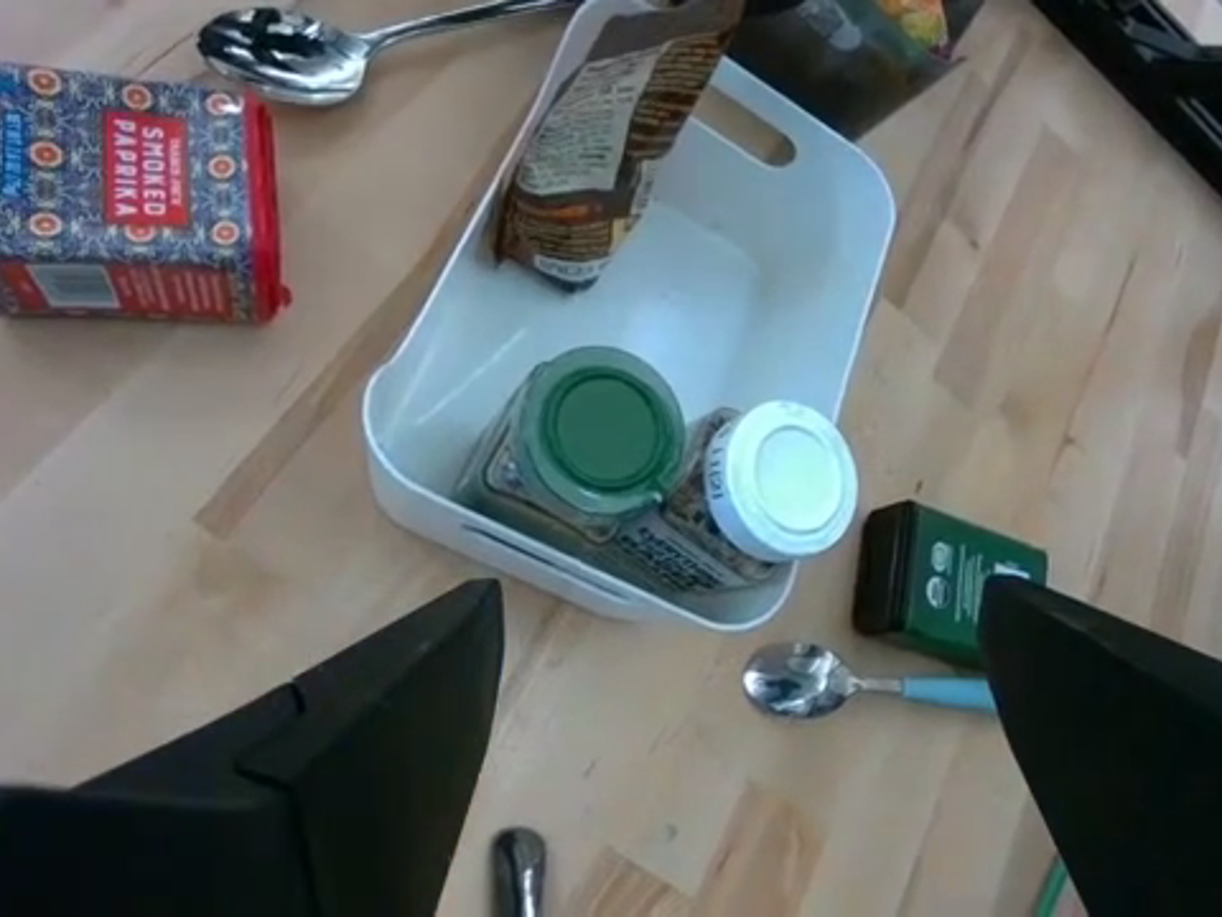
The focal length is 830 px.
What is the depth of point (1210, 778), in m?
0.068
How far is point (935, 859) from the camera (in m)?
0.349
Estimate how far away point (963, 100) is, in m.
0.480
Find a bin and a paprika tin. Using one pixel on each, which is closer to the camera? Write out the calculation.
Bin: at (828, 217), depth ~ 35.0 cm
Paprika tin: at (103, 189), depth ~ 23.6 cm
Comparison: 23.6 < 35.0
Answer: paprika tin
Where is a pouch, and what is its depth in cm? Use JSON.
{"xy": [599, 141], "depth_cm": 28.6}
